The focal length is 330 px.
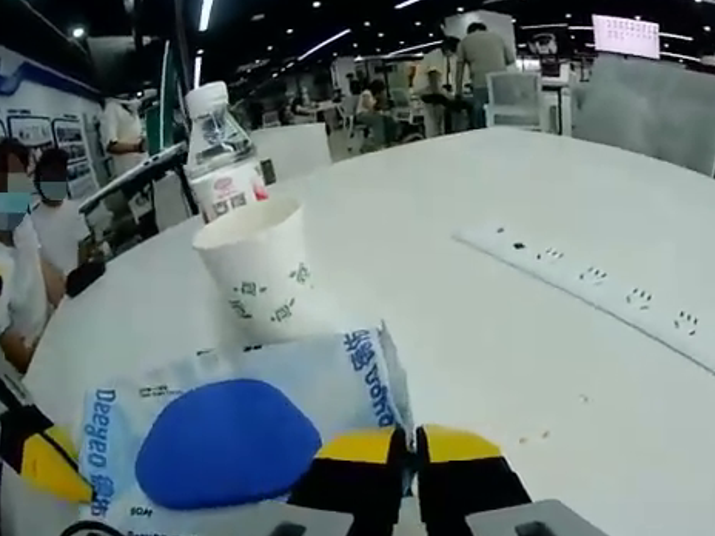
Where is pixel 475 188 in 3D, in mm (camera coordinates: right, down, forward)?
(159, -111, 418)

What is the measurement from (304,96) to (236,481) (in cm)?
586.0

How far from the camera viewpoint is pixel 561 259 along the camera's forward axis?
0.240m

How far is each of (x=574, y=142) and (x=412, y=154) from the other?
42.3 cm

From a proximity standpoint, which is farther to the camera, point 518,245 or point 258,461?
point 518,245

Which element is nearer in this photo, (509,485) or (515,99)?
(509,485)

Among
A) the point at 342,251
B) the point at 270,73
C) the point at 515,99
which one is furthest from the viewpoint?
the point at 270,73

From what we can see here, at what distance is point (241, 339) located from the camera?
0.239 metres

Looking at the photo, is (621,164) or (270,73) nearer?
(621,164)

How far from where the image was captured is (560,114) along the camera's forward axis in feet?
8.167

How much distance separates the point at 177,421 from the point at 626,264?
363 millimetres

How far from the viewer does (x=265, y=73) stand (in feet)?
15.643

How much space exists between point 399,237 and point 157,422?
0.273m

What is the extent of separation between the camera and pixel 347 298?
257mm

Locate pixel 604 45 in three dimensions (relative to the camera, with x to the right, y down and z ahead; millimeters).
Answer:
(1833, -1806, 1534)

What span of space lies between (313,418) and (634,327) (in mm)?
212

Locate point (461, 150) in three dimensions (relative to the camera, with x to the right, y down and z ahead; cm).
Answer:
(21.6, -25.5, 64.1)

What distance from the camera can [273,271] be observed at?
185mm

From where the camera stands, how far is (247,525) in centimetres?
5.2

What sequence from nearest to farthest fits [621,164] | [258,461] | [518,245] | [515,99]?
[258,461], [518,245], [621,164], [515,99]

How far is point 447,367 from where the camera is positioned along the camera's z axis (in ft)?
0.581

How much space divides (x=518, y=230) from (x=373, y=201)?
205mm

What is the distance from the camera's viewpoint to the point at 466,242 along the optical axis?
29.7 cm
